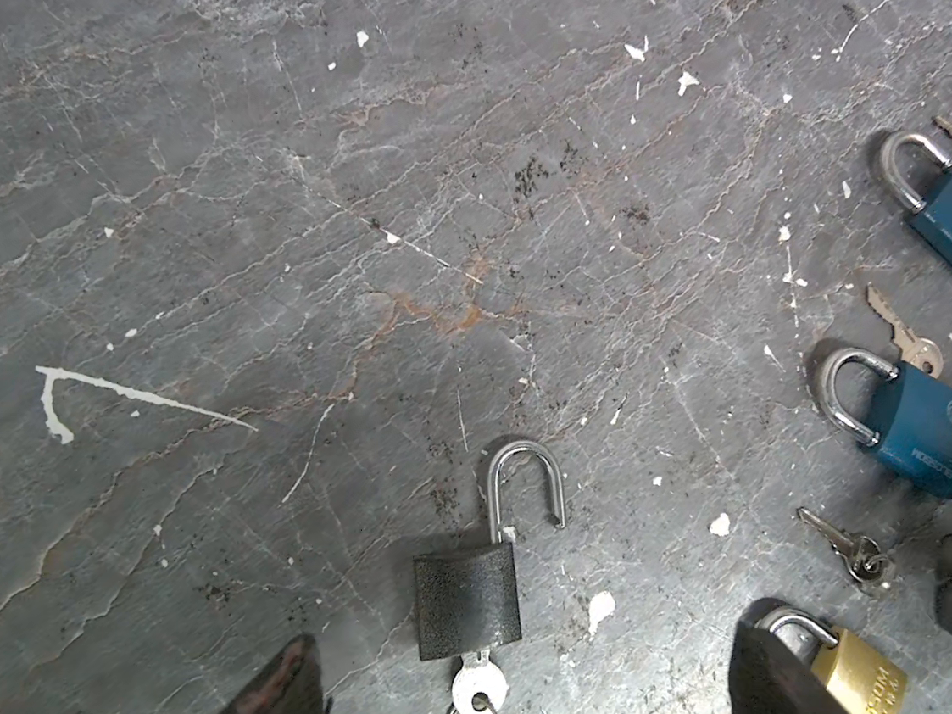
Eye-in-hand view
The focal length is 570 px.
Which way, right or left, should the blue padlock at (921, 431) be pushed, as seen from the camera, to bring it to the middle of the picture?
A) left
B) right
A

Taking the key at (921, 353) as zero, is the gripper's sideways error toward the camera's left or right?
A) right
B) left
B

